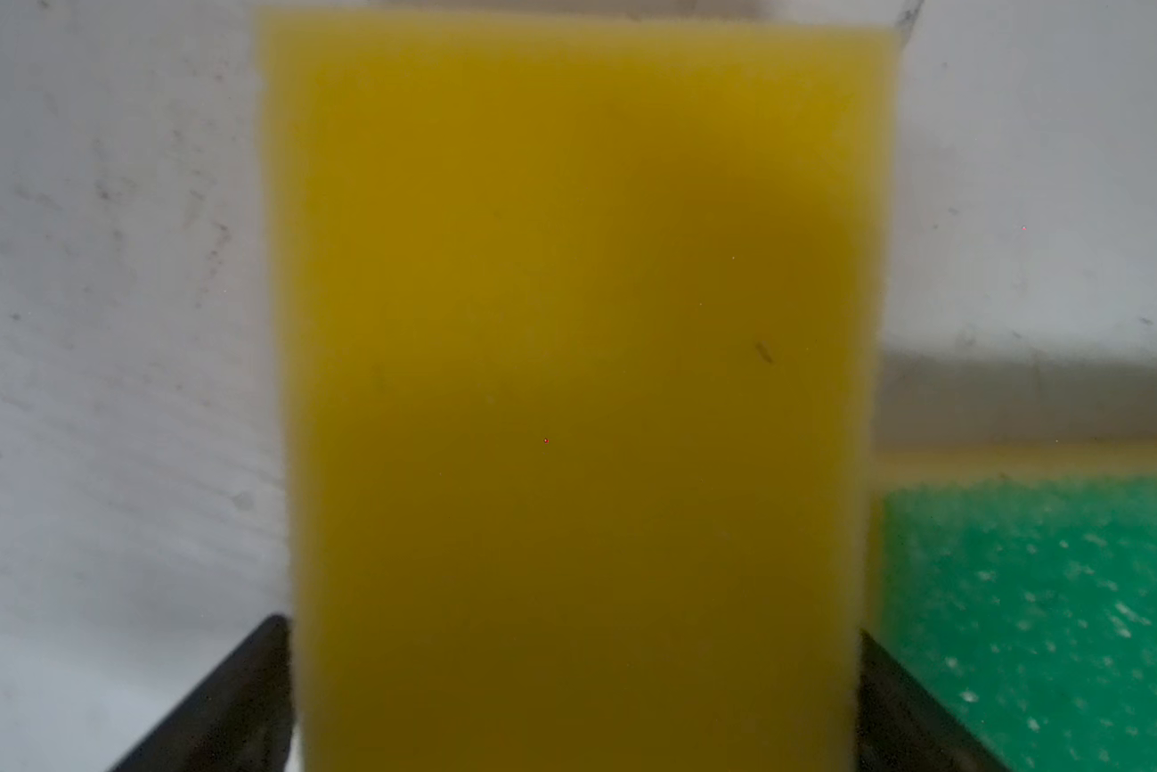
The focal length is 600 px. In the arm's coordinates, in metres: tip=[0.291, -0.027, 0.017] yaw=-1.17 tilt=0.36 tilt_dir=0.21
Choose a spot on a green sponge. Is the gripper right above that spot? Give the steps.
Green sponge: pixel (1144, 647)
Spot straight below the gripper: (543, 611)
Error right in the picture ≈ 0.086 m
Error up in the picture ≈ 0.004 m
Picture right, in the arm's axes = (cos(yaw), sin(yaw)) = (cos(-1.17), sin(-1.17)) = (0.390, -0.921)
Picture up, in the arm's axes = (-sin(yaw), cos(yaw)) = (0.921, 0.390)
Move = error right × picture right + error up × picture up = 0.086 × (0.390, -0.921) + 0.004 × (0.921, 0.390) = (0.037, -0.078) m
Goal = tip + move = (0.291, -0.027) + (0.037, -0.078) = (0.328, -0.105) m
Distance to move = √(0.037² + (-0.078)²) = 0.086 m
Lined up (within 0.02 m)? 0.086 ≥ 0.02, so no
